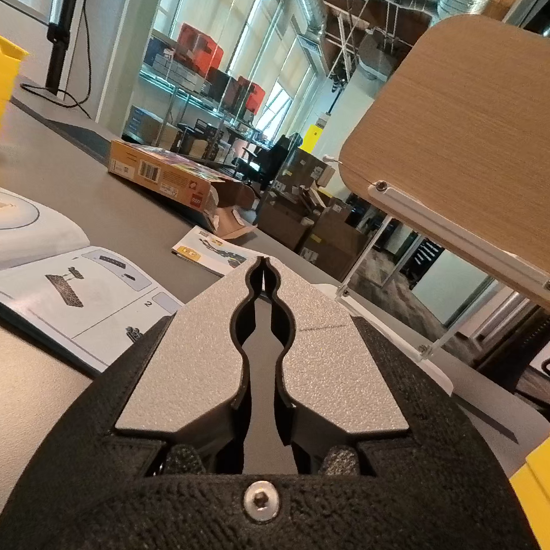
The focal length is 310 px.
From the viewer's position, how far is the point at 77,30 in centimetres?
280.3

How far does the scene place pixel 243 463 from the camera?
0.169 m

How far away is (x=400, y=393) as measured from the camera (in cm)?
7.2

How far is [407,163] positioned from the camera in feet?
1.221

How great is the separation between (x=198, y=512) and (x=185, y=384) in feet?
0.098

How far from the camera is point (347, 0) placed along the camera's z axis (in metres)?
4.629

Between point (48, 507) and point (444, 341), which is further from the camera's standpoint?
point (444, 341)

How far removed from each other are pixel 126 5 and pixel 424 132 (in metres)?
3.391

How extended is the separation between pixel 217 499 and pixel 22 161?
43.2 centimetres

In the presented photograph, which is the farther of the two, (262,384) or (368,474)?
(262,384)

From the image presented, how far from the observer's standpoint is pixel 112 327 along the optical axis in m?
0.197

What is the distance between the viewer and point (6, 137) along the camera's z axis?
0.371 meters

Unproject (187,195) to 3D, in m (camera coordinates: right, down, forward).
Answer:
(-0.122, -0.108, 0.430)

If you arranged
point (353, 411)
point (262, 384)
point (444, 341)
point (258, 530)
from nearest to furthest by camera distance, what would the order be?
1. point (258, 530)
2. point (353, 411)
3. point (262, 384)
4. point (444, 341)

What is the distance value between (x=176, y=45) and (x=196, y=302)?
14.027 feet

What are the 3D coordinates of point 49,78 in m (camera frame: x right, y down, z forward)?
(-0.518, -0.446, 0.711)

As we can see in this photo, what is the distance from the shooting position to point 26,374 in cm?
15.0

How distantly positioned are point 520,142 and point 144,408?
0.433m

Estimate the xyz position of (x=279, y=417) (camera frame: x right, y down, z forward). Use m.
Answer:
(0.003, 0.091, 0.193)

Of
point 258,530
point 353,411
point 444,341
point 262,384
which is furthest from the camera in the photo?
point 444,341

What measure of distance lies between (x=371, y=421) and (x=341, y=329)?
29 millimetres

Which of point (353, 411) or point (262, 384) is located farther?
point (262, 384)

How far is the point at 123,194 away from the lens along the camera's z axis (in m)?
0.406
